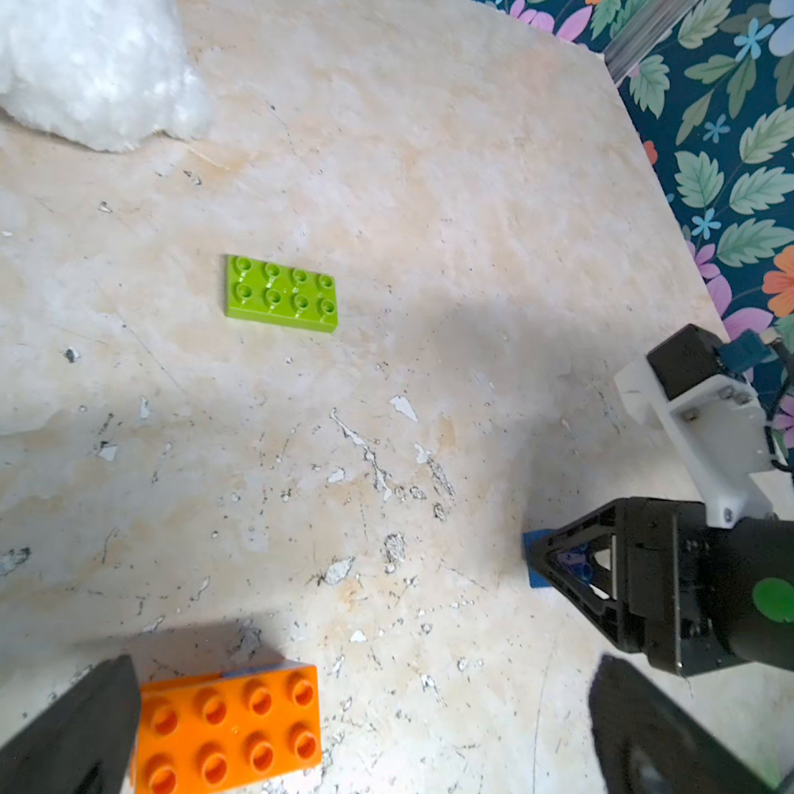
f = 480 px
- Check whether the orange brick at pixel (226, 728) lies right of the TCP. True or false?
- false
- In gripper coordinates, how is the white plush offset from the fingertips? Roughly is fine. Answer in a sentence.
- Reaching the white plush means the fingers travel 117 mm to the left, 123 mm up and 167 mm forward.
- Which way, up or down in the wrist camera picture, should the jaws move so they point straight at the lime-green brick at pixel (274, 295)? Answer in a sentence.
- From the wrist cam's viewpoint, getting the tool on the lime-green brick at pixel (274, 295) means going up.
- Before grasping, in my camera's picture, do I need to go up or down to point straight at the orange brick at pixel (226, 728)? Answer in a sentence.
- To be aimed dead at the orange brick at pixel (226, 728), I should move in my camera view down.
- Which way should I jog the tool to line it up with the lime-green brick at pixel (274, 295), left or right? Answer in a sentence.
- Relative to the gripper, the lime-green brick at pixel (274, 295) is on the left.
